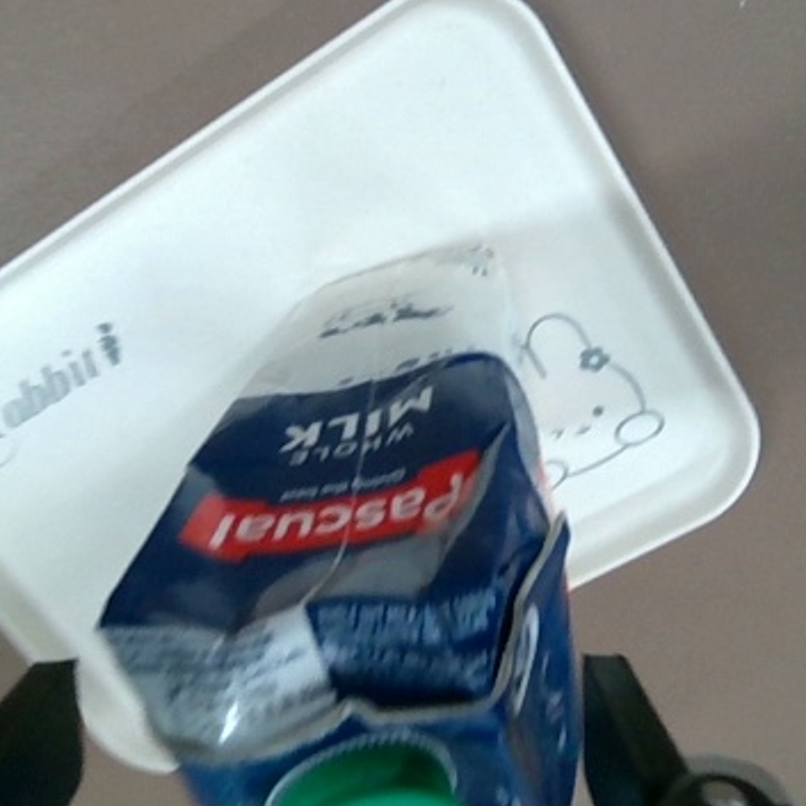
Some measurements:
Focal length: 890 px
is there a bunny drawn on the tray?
yes, there is

What distance separates the tray at (245, 234) from the camera, in inches?
It's roughly 12 in from the lens.

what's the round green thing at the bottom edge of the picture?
it's the green cap on the carton.

How should I move — left/right, up/down — so the gripper aims at the tray at (245, 234), in inches?
Shift 2 in to the left and 3 in up.

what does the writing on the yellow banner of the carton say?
the banner is red, and it says pascual

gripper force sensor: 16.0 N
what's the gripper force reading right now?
16.0 N

